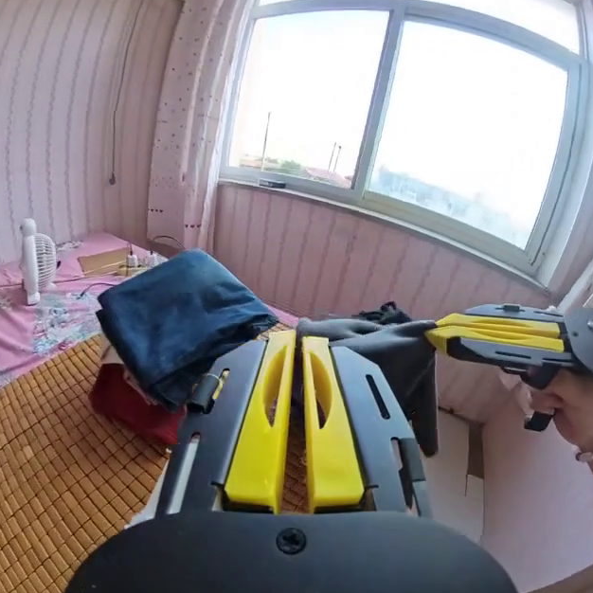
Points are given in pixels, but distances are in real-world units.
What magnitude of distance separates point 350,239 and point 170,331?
121.2 centimetres

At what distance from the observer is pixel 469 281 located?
1263mm

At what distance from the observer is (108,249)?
1431 mm

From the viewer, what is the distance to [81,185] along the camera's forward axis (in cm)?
145.6

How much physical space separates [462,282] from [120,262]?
1.864 meters

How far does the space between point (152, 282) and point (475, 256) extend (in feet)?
4.696

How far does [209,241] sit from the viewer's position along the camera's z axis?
1.873 metres

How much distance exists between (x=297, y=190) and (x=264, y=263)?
0.539 metres

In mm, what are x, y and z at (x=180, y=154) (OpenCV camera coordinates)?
(-834, -1048, 1715)

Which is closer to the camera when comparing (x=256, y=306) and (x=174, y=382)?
(x=174, y=382)

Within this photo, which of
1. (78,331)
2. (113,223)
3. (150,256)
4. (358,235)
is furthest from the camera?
(113,223)

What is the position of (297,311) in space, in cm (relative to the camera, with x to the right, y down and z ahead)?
(1.0, 9.9, 182.5)

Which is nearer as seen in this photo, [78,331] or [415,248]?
[78,331]

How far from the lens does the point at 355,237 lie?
4.955ft

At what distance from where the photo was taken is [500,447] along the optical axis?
102.7 centimetres

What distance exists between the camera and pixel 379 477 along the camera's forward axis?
57 millimetres

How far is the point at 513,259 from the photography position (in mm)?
1186

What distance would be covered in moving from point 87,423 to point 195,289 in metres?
0.463

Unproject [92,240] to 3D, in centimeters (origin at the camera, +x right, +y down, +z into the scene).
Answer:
(-140.0, -43.1, 152.3)

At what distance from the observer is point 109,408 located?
51.9 cm

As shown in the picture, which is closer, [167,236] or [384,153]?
[384,153]

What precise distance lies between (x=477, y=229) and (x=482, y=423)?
1212 millimetres

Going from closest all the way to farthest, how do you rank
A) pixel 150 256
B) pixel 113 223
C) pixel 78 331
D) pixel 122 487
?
pixel 122 487 < pixel 78 331 < pixel 150 256 < pixel 113 223
